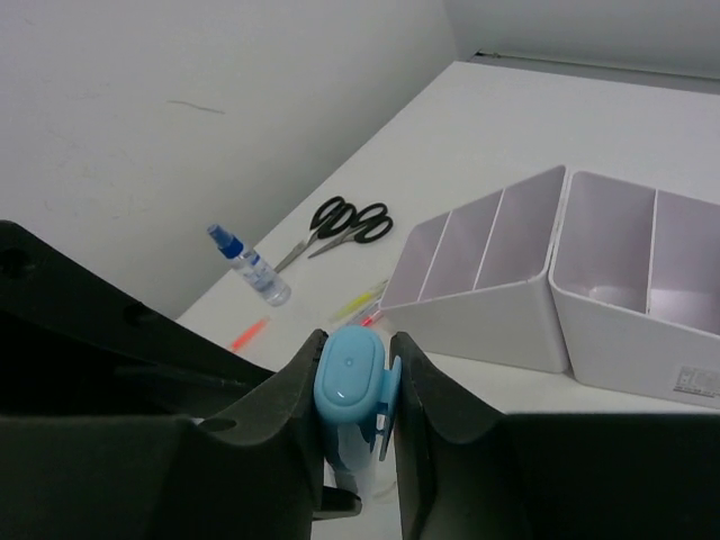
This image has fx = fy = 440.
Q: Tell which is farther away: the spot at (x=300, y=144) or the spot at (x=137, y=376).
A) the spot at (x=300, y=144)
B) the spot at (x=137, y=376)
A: A
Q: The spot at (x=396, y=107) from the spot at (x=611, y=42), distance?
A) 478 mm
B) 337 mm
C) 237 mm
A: B
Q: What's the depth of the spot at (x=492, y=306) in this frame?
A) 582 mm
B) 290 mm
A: B
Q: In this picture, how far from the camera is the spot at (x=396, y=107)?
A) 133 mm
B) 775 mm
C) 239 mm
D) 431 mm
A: B
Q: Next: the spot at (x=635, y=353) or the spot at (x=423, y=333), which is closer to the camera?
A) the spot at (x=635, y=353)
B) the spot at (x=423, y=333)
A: A
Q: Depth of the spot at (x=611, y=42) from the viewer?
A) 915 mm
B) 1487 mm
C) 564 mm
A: C
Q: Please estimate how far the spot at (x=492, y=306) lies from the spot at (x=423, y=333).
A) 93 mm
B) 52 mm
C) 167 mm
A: A
